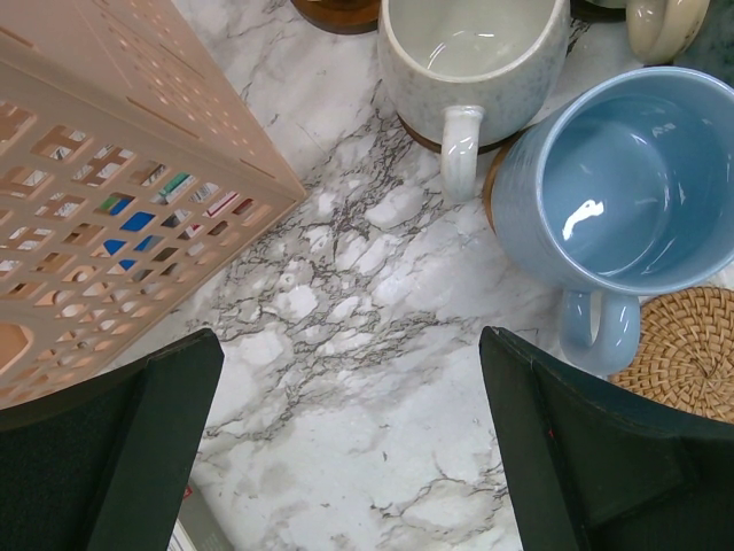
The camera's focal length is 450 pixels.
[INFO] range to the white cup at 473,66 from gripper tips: 20.5 centimeters
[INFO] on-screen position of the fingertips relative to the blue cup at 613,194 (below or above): below
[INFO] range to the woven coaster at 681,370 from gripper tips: 21.1 centimeters
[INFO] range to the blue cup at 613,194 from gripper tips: 19.2 centimeters
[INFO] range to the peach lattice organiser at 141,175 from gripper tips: 11.6 centimeters
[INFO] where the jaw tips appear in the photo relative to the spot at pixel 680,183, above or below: below
